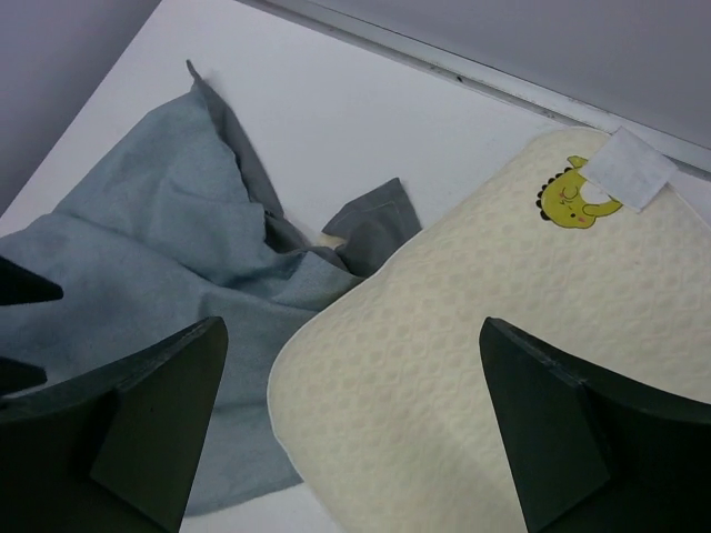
Operator: Find the white tag. Give the pixel, then the depth in inches. If something is missing from the image, reply "not visible".
Robot: <633, 168>, 12.0 in
